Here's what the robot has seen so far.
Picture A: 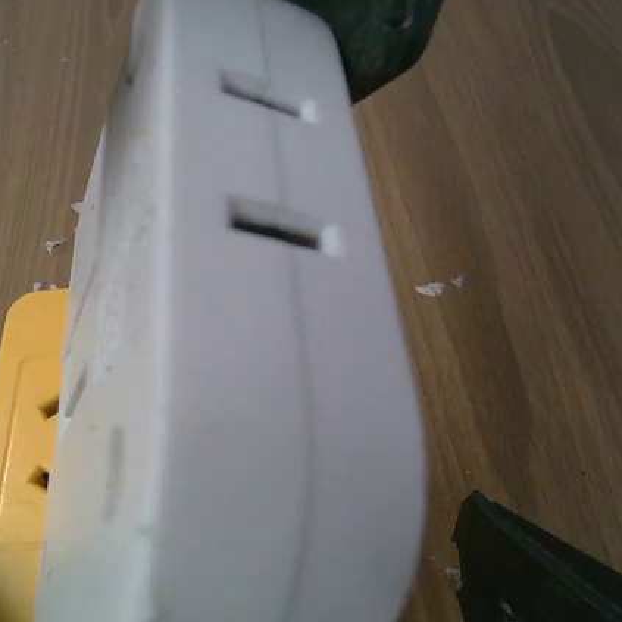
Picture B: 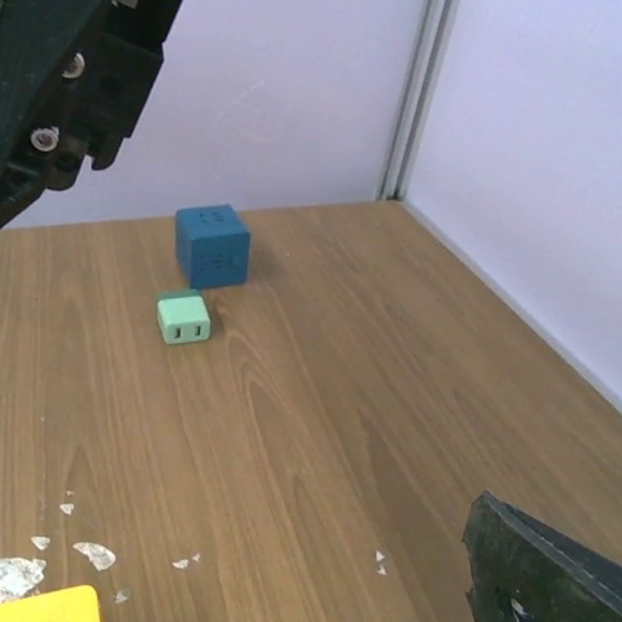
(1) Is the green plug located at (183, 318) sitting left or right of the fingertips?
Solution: Left
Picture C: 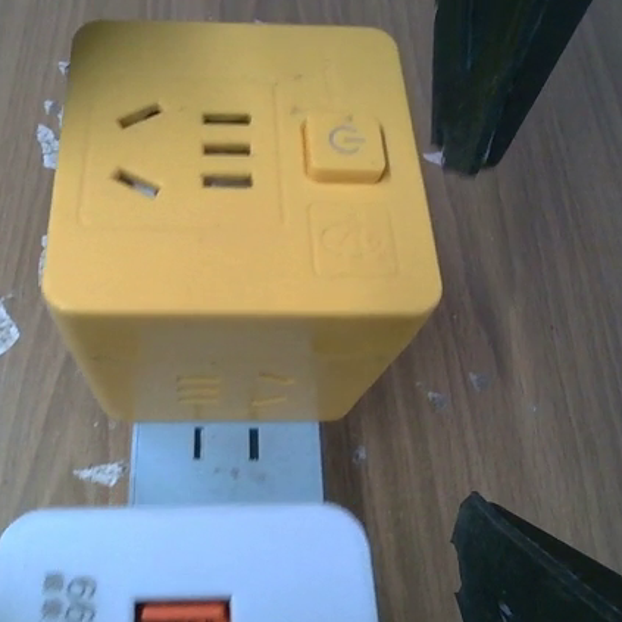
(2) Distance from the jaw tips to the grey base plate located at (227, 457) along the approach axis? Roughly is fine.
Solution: 0.03 m
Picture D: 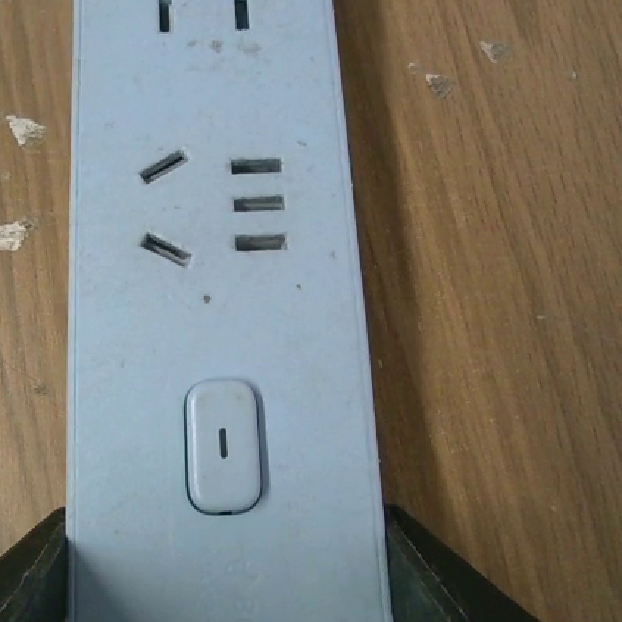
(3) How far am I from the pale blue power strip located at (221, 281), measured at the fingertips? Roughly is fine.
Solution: 0.04 m
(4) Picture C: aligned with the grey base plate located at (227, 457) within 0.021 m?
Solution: Yes
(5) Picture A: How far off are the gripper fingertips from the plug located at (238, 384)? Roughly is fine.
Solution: 0.06 m
